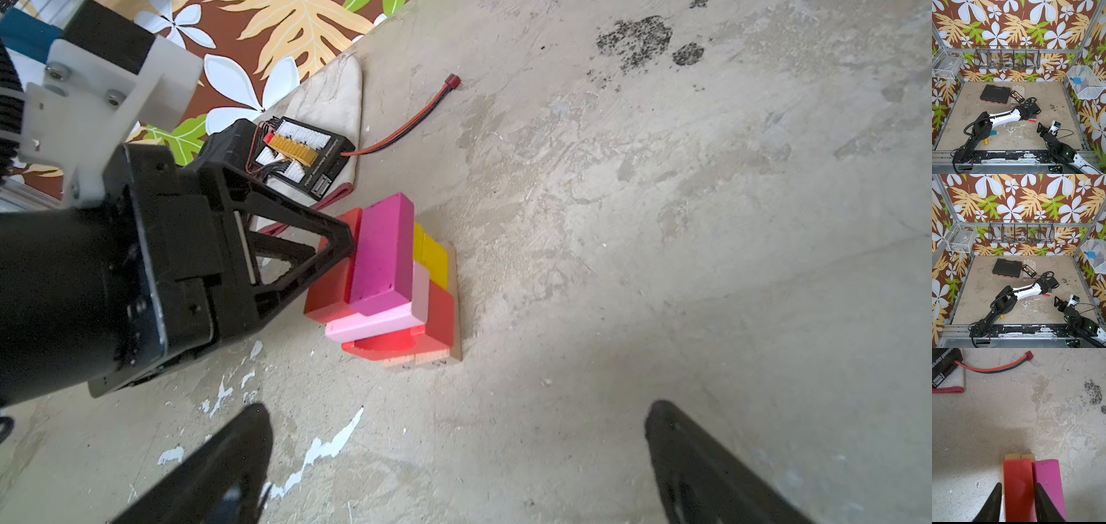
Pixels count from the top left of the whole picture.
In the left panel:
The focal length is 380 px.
Q: Looking at the image, how far left or right of the fingertips is the glove at <335, 98>? I need it in centimeters. Tell me briefly.
A: About 14.5 cm left.
Q: On which side, left or right, of the fingers is the tower at <390, 283>? Tell me briefly.
A: Left, that's it.
Q: From the fingertips, how far forward (along the gripper axis) is the glove at <335, 98>? I need it in centimeters. Tell me briefly.
A: Looks like 42.4 cm.
Q: If we only count the gripper's forward direction, how far is the tower at <390, 283> from the fingertips? I need it in centimeters. Answer in a sentence.
A: The tower at <390, 283> is 8.7 cm ahead.
